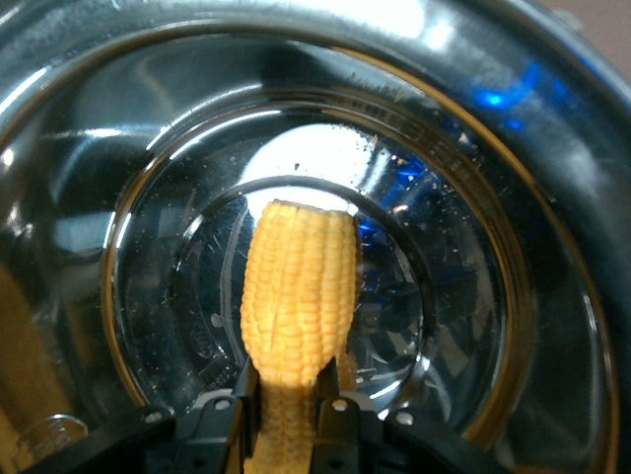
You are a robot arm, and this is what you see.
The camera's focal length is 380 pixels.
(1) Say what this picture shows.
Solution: A black gripper with a piece of yellow corn on the cob between its jaws, in front of a shiny round metallic surface.
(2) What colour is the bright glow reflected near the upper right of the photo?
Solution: Blue
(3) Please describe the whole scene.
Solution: A piece of yellow corn on the cob sits between the black jaws of a gripper at the bottom of the photo. Around and behind it is a shiny, round metallic surface with circular rings. Bright white and blue lights reflect off the surface.
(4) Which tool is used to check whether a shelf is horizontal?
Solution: A spirit level
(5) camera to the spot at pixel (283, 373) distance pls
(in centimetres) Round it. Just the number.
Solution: 13
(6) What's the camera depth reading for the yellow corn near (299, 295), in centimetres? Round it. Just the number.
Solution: 13
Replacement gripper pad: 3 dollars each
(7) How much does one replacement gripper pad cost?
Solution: 3 dollars
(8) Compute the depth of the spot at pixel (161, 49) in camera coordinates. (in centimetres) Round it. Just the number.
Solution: 14
